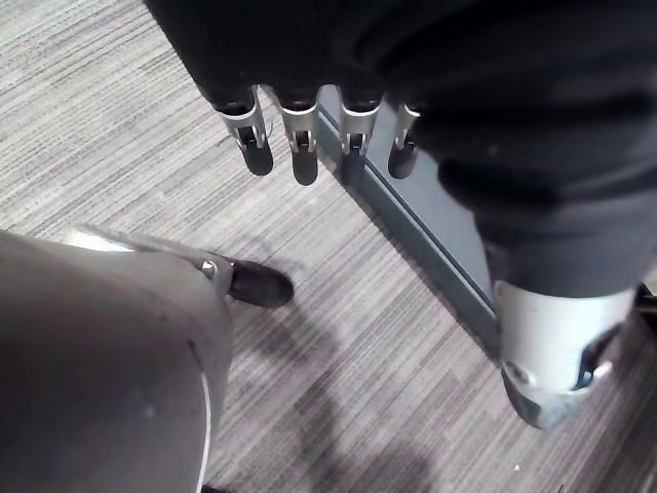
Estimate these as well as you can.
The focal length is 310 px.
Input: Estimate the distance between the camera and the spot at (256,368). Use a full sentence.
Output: The spot at (256,368) lies at roughly 535 mm from the camera.
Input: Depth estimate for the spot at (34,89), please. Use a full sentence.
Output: The spot at (34,89) sits 511 mm from the camera.
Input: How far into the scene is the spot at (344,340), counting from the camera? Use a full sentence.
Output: The depth of the spot at (344,340) is 570 mm.
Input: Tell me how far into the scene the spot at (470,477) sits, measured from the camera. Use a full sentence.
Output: As far as I can tell, the spot at (470,477) is 573 mm from the camera.
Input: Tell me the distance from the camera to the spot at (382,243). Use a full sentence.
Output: The spot at (382,243) sits 612 mm from the camera.
